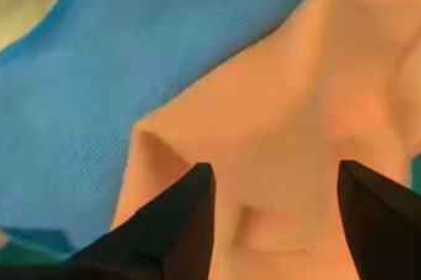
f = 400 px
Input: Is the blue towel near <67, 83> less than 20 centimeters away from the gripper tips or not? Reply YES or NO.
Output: YES
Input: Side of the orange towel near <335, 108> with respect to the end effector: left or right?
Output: right
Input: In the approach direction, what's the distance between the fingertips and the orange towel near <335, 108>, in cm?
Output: 4.9 centimeters
